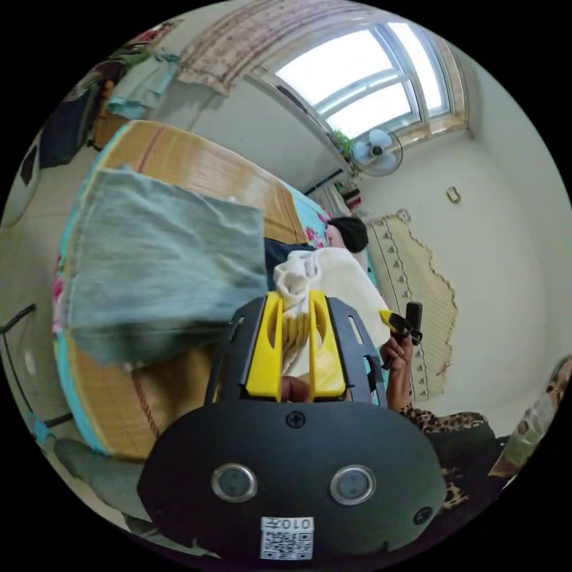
The camera is separated from the spot at x=384, y=213 by 1.7 m.
The 3D distance between the spot at x=356, y=181 and the spot at x=254, y=152 comes to 1.3 m.
Between the spot at x=224, y=248 and the spot at x=254, y=152, the one that lies farther from the camera is the spot at x=254, y=152.
